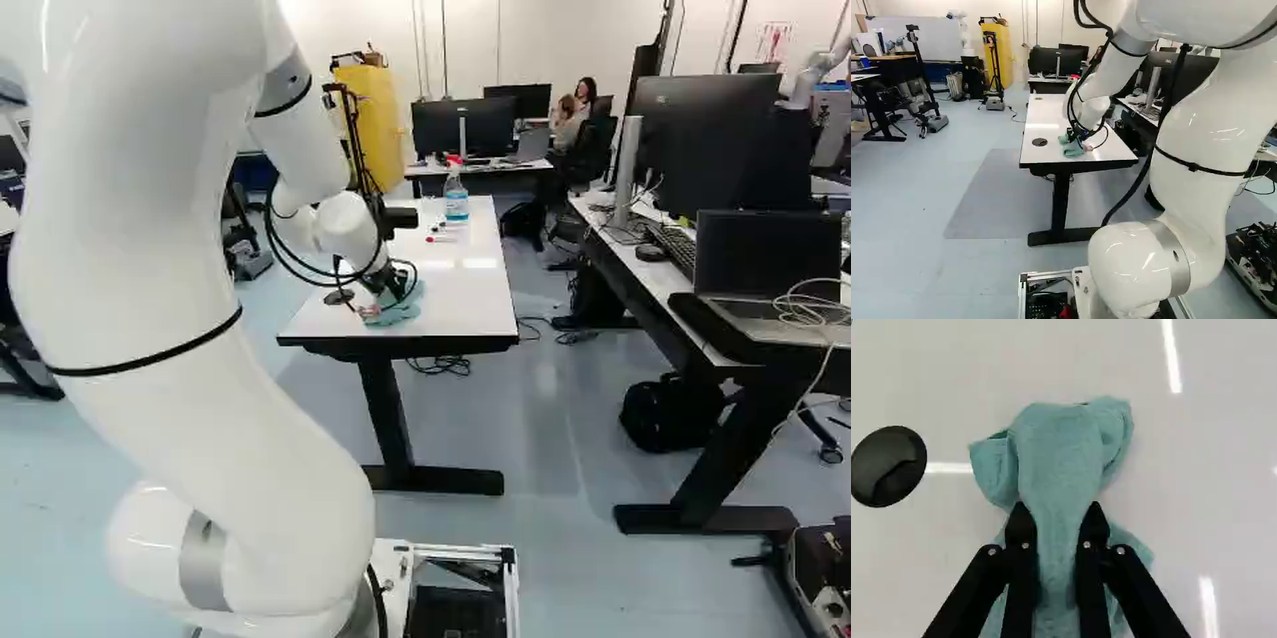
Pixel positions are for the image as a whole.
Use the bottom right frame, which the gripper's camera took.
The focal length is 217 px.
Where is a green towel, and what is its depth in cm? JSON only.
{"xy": [1063, 446], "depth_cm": 13.5}
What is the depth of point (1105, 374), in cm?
24.4
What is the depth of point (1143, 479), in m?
0.211
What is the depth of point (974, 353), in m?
0.262
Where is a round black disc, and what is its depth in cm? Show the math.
Position in the image: (886, 465)
Edges: (854, 498), (918, 434)
Apparent size = sqrt((918 - 854)**2 + (498 - 434)**2) = 91 px
Physical size ~ 9.1 cm
Depth = focal length * physical size / apparent size = 217 * 9.1 / 91 = 21.7 cm
